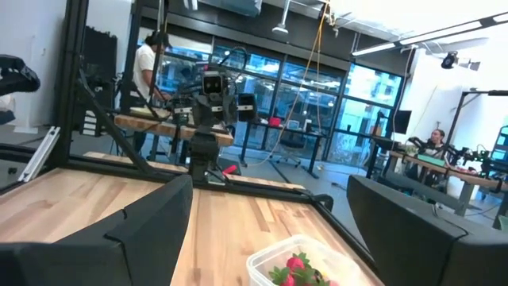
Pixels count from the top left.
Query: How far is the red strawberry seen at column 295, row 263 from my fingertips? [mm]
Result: 372
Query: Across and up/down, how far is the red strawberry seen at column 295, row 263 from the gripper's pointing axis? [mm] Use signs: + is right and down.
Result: (60, 284)
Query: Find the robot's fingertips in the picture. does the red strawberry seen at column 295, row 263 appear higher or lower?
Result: lower
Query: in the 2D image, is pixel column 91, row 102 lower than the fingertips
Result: no
